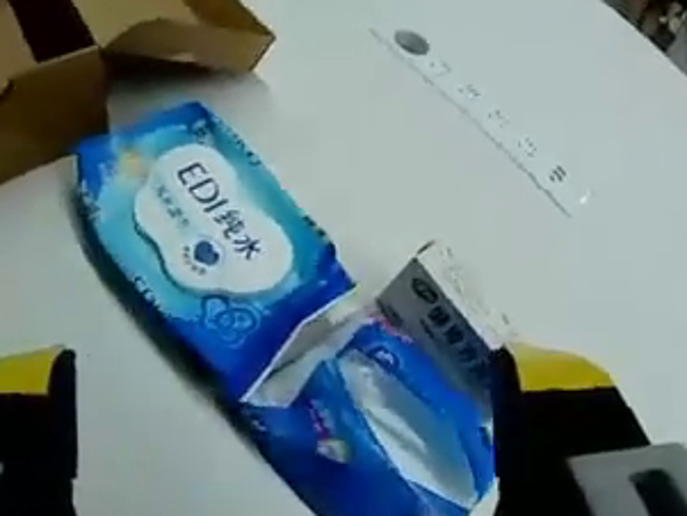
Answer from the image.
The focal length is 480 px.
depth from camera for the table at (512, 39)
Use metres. 0.555m
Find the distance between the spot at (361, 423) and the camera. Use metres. 0.229m
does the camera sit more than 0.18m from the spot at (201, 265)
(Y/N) Y
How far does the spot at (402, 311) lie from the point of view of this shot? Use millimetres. 309mm
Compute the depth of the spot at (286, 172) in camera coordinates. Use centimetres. 35.9cm
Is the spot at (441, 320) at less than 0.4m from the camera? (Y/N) Y
